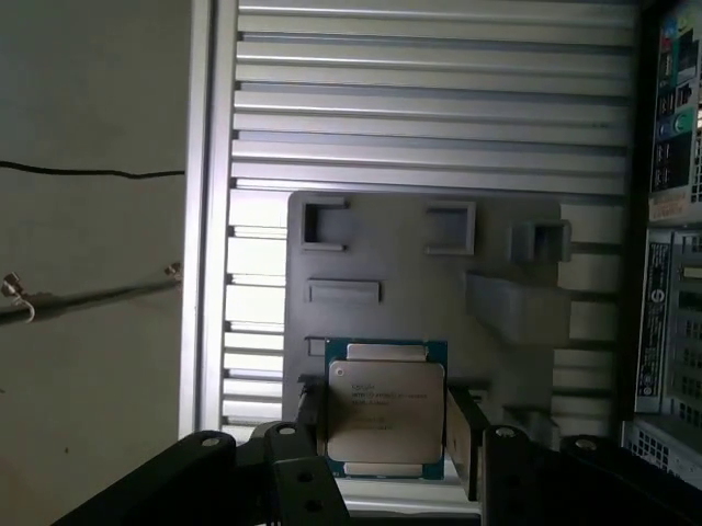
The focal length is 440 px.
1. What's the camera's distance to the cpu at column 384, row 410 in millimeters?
159 mm
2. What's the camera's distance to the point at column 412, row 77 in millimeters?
349 mm
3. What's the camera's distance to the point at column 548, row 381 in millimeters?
351 mm
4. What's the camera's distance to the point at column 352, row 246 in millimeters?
349 mm
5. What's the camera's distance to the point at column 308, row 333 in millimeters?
351 mm
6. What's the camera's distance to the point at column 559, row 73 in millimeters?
344 mm
